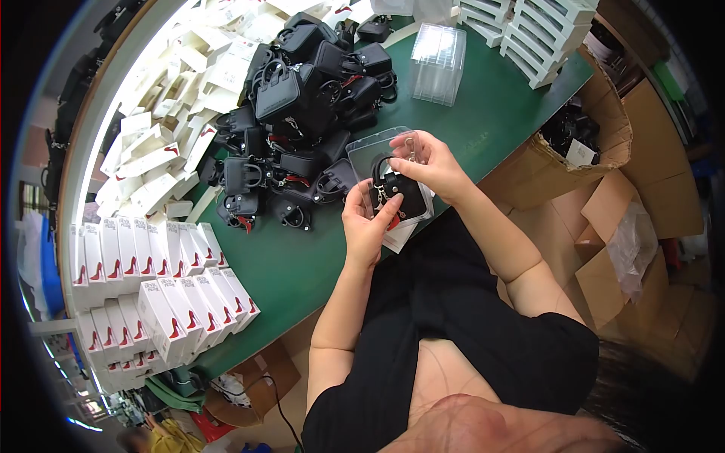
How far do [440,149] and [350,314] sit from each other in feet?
0.908

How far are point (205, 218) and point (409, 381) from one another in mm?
633

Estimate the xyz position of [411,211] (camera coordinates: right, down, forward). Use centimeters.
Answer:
(5.8, -2.3, 33.0)

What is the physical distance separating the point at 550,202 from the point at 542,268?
1.003m

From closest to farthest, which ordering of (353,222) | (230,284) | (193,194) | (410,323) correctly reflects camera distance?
(410,323), (353,222), (230,284), (193,194)

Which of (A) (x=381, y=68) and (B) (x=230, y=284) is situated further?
(B) (x=230, y=284)

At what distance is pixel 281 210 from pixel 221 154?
31.4 centimetres

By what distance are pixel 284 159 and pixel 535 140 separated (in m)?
0.558

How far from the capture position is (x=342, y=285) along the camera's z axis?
341 mm

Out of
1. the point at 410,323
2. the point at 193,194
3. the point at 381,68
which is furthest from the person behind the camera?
the point at 193,194

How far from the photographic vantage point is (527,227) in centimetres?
103.7

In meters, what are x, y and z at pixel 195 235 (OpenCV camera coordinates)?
(-0.438, 0.019, 0.460)

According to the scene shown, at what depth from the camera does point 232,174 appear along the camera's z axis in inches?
15.09

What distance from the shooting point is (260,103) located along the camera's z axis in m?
0.280

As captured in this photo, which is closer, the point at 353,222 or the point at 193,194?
the point at 353,222

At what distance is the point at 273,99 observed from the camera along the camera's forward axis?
0.274 m

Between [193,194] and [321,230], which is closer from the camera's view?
[321,230]

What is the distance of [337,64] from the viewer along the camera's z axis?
1.157ft

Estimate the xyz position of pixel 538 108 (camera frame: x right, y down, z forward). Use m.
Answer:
(0.409, -0.292, 0.401)

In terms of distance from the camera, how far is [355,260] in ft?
1.063

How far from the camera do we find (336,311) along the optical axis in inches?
13.88

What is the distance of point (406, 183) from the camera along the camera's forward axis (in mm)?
316

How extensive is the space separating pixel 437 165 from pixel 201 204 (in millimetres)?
629
